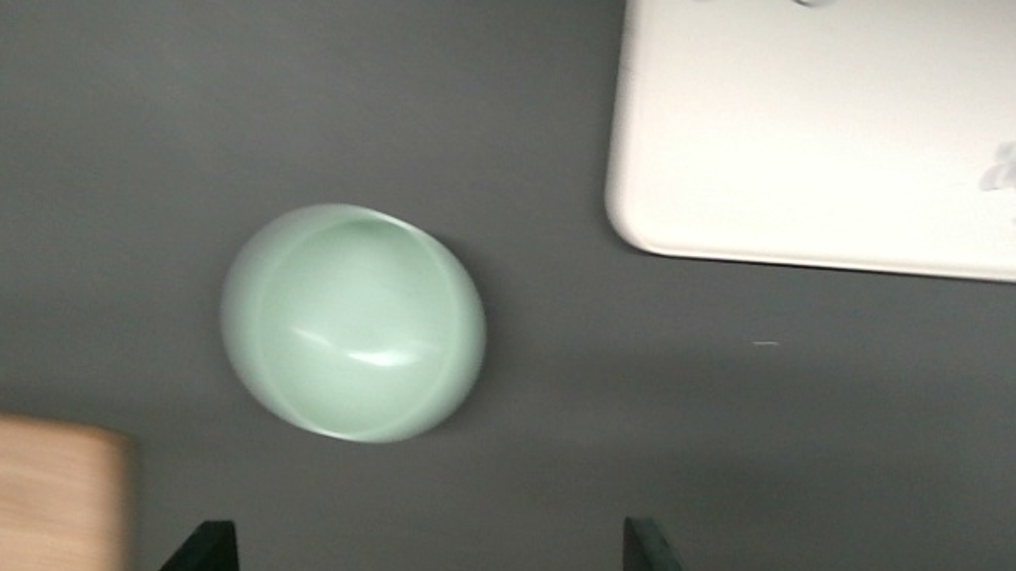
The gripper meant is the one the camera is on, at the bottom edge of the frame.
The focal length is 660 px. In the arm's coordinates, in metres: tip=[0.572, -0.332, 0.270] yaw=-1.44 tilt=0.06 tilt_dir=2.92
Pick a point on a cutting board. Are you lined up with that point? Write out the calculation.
Cutting board: at (23, 493)
Spot straight below the gripper: (466, 359)
Error right in the image ≈ -0.307 m
Error up in the image ≈ -0.097 m
Image right, in the arm's axes = (cos(yaw), sin(yaw)) = (cos(-1.44), sin(-1.44)) = (0.130, -0.991)
Image up, in the arm's axes = (-sin(yaw), cos(yaw)) = (0.991, 0.130)
Move = error right · image right + error up · image up = -0.307 · (0.130, -0.991) + (-0.097) · (0.991, 0.130) = (-0.136, 0.292) m
Target = tip + move = (0.572, -0.332) + (-0.136, 0.292) = (0.436, -0.040) m
Length of the move = √((-0.136)² + 0.292²) = 0.322 m
Lined up (within 0.02 m)? 0.322 ≥ 0.02, so no
